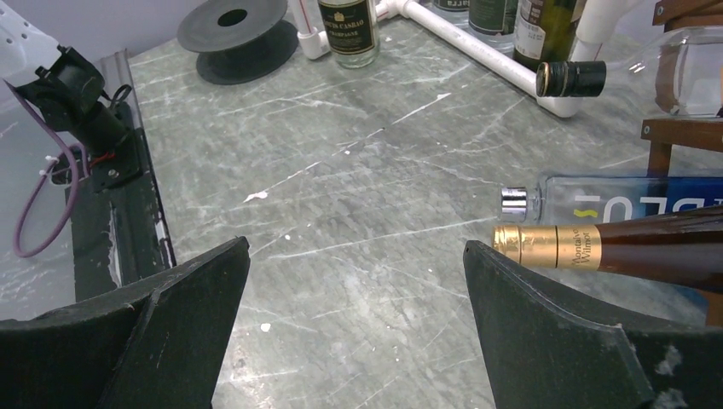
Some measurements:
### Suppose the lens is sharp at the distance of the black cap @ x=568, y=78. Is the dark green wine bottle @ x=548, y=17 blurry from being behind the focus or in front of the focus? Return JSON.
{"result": "behind the focus"}

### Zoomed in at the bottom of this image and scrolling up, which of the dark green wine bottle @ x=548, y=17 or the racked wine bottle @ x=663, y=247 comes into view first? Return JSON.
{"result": "the racked wine bottle"}

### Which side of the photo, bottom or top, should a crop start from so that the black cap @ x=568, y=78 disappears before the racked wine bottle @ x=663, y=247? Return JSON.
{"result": "top"}

